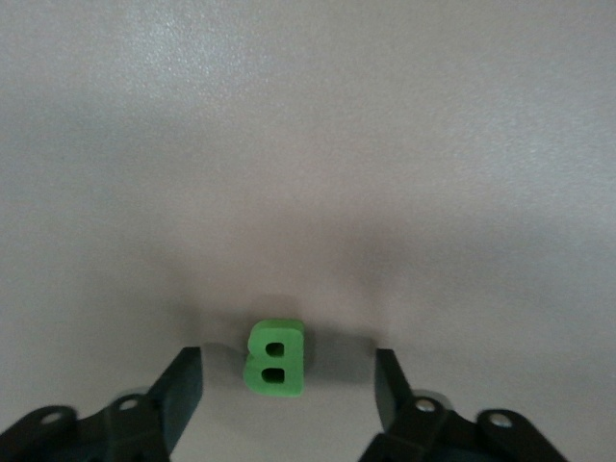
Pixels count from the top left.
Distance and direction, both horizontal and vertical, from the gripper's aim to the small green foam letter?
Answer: left 0.4 centimeters, then up 1.2 centimeters
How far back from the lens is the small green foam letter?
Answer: 15.0 centimeters
